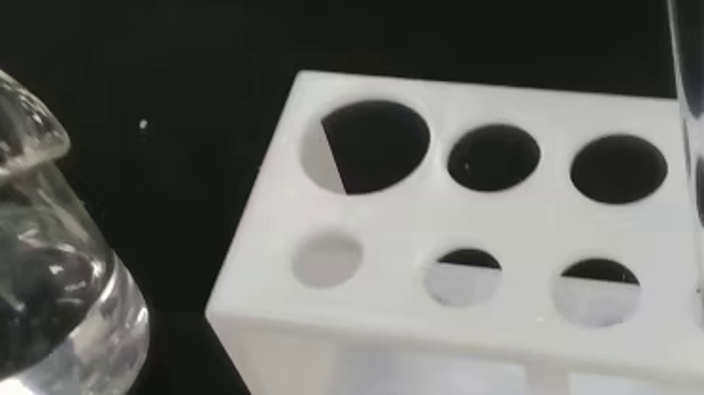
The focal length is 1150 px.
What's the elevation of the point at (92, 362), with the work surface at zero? 2 cm.
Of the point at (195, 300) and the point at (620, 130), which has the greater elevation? The point at (620, 130).
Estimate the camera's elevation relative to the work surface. 29 cm.
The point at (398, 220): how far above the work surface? 9 cm.
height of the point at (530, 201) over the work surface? 9 cm.
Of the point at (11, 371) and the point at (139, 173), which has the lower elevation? The point at (139, 173).
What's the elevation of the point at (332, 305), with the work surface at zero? 9 cm.
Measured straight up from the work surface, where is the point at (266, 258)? 9 cm.
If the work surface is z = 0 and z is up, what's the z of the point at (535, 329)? 9 cm.
